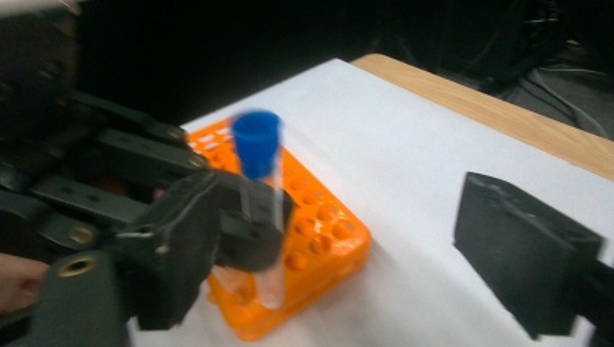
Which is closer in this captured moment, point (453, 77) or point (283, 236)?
point (283, 236)

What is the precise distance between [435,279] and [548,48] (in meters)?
1.89

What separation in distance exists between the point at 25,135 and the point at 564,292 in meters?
0.18

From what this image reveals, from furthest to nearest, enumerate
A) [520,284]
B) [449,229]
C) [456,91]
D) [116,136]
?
[456,91] > [449,229] > [116,136] > [520,284]

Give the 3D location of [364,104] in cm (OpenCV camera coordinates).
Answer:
(8.5, -10.1, 46.5)

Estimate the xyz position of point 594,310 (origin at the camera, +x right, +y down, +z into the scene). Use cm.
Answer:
(5.4, 2.6, 5.9)

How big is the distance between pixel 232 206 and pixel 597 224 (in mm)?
326

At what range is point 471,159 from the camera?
14.05 inches

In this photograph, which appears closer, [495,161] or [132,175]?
[132,175]

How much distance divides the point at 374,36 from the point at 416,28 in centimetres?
19.3

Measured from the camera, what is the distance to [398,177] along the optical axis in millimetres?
352

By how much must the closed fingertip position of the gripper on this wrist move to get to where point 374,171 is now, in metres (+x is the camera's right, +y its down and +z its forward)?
(0.069, -0.008, 0.251)

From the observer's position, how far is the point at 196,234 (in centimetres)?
8.0

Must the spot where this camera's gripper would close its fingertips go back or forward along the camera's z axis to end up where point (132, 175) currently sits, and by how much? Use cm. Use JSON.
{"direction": "forward", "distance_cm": 3.5}

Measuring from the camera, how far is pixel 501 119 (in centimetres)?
43.3

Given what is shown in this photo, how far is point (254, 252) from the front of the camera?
0.12 m

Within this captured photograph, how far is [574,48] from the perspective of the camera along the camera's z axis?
1.65 meters

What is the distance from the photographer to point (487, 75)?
1.46 m

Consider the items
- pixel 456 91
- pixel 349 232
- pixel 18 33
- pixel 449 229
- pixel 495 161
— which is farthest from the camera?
pixel 456 91

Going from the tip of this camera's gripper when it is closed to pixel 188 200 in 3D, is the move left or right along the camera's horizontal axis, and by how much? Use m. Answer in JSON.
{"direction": "left", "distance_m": 0.038}

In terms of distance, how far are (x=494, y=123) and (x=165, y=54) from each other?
0.82 metres

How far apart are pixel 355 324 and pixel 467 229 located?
0.19m

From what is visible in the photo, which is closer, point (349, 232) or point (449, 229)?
point (349, 232)

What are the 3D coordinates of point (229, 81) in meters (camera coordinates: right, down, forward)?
(-0.262, -0.312, 1.072)

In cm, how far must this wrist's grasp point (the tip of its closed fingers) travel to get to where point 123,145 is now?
9.8

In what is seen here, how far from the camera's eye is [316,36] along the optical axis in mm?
1359

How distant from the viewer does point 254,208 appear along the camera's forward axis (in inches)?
4.56
